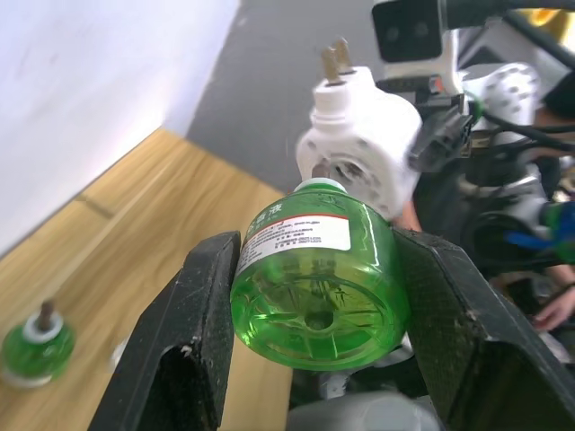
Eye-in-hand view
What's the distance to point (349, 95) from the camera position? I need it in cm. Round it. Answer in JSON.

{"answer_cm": 15}

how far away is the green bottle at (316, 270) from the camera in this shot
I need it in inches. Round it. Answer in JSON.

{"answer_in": 3}

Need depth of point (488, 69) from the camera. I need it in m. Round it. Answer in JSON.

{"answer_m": 0.29}

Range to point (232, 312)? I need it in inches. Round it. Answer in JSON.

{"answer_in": 3}

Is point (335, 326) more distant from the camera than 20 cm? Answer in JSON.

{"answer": false}

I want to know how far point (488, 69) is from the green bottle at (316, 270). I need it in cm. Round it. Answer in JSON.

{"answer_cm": 29}

